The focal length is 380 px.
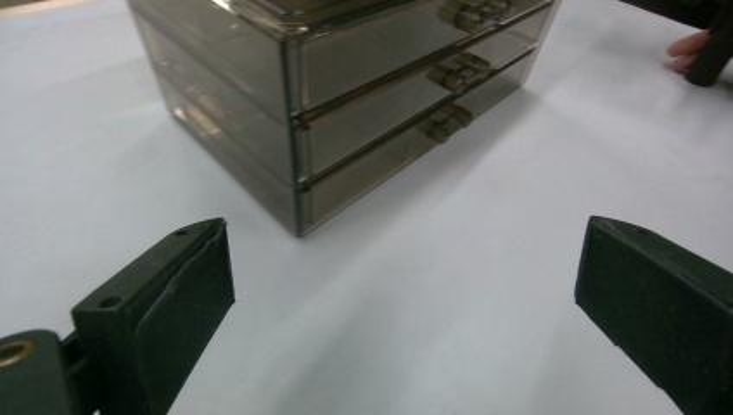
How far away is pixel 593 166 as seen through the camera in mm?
247

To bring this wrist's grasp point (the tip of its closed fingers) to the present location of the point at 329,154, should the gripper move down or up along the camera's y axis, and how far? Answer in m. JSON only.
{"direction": "up", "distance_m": 0.031}

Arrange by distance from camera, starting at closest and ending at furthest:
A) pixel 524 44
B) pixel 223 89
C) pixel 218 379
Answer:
1. pixel 218 379
2. pixel 223 89
3. pixel 524 44

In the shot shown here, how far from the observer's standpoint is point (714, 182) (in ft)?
0.82

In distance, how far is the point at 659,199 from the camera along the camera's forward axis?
0.767ft

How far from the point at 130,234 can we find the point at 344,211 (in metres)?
0.10

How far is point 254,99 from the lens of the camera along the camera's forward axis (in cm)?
14.8

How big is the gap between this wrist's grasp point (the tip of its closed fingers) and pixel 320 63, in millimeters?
66

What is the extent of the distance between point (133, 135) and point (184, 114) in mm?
32

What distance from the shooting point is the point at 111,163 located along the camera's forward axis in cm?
20.4

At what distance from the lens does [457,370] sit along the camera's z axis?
154 mm

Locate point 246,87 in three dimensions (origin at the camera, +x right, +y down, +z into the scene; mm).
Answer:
(-47, -47, 147)

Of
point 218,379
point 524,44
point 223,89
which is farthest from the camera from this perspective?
point 524,44

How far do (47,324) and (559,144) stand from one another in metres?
0.30

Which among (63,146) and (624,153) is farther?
(624,153)

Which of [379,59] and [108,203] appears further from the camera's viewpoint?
[108,203]

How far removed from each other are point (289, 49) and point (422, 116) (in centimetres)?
10.4

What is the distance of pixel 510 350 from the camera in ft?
0.53

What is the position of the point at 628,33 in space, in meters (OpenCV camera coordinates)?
(0.276, -0.184, 0.392)

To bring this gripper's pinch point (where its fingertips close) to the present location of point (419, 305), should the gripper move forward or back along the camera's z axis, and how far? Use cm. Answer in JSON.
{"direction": "forward", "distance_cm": 5.7}

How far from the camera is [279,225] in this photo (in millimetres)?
191

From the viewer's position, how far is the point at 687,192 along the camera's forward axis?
241 millimetres

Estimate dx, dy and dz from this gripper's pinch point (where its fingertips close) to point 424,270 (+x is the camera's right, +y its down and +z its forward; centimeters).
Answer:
(1.8, 2.3, 6.9)

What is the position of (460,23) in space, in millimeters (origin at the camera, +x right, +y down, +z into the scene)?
(45, -89, 180)

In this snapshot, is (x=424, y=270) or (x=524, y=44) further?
(x=524, y=44)

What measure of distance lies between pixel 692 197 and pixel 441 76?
0.18 metres

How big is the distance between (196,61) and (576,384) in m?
0.22
